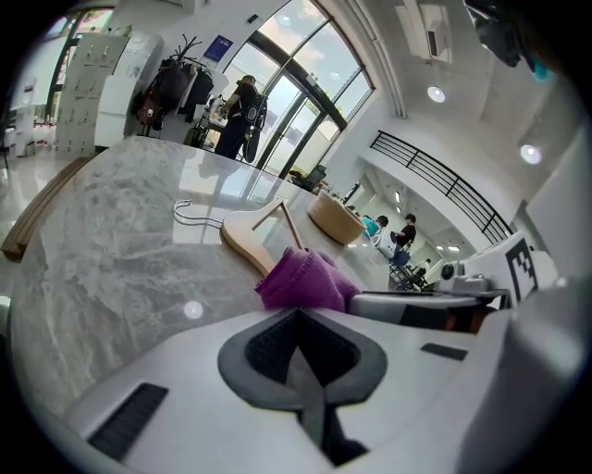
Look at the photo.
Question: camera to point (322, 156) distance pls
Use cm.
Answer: Around 425.6 centimeters.

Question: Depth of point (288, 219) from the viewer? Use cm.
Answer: I'd estimate 34.4 centimeters.

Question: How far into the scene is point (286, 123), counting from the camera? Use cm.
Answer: It's roughly 294.3 centimeters from the lens.

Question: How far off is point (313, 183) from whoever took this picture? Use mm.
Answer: It's roughly 3510 millimeters from the lens.

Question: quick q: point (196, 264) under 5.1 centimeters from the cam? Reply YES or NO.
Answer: NO

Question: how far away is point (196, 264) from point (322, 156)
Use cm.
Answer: Somewhere around 502.8 centimeters.

